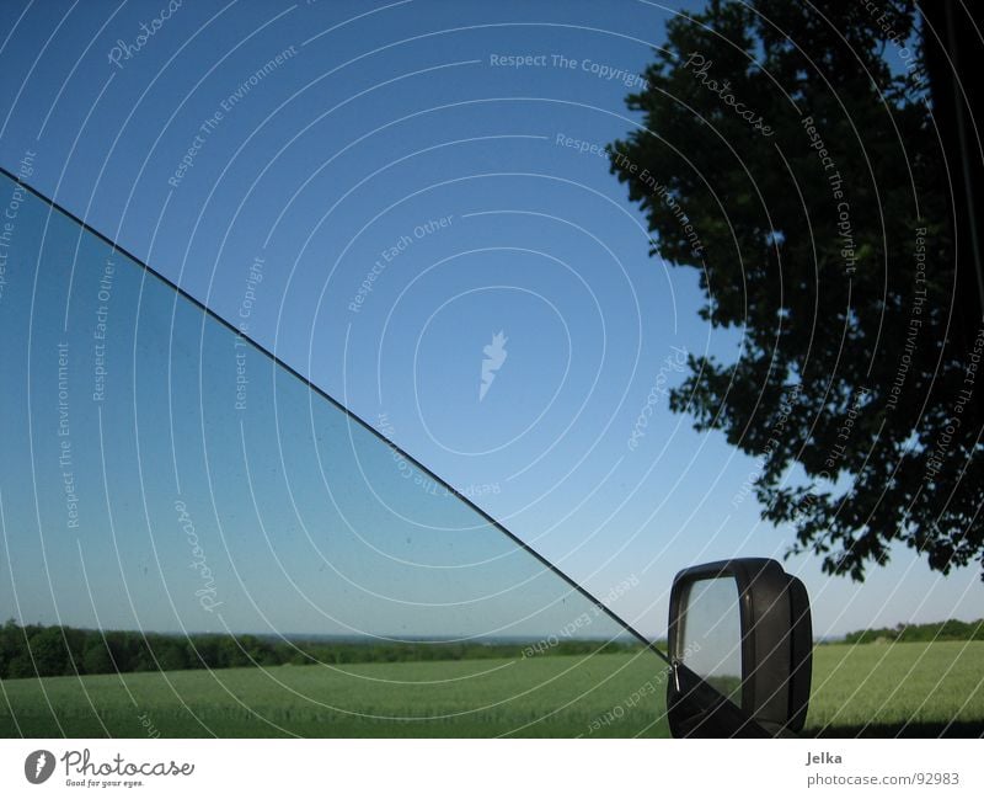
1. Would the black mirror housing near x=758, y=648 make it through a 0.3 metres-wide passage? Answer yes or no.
yes
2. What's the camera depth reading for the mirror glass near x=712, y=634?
about 2.14 metres
